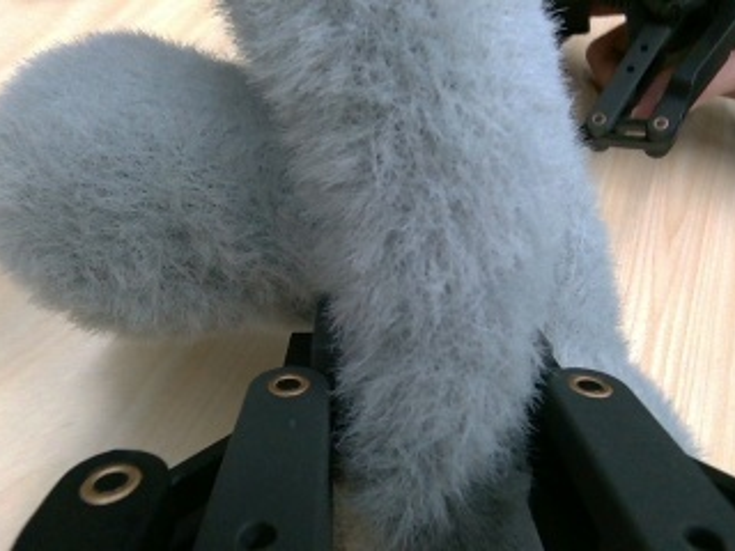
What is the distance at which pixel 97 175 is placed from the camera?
0.264 feet

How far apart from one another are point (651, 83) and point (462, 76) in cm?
17.5

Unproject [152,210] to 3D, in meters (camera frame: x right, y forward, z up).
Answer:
(-0.036, 0.082, 0.011)

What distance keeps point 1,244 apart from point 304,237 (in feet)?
0.166

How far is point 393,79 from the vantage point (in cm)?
6.8

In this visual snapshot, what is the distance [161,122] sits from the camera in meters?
0.083

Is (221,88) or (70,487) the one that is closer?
(70,487)

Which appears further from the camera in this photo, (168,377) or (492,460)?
(168,377)

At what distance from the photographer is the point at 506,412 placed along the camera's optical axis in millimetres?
73

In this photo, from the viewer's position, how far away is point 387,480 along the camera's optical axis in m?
0.072

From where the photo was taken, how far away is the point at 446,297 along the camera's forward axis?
0.071 m

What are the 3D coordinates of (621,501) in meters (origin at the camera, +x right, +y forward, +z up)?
(0.027, 0.052, -0.024)

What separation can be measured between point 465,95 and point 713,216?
26.0 centimetres

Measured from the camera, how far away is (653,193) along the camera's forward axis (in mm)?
261

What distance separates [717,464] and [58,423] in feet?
0.771

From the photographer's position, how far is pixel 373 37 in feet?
0.223

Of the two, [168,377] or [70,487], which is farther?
[168,377]
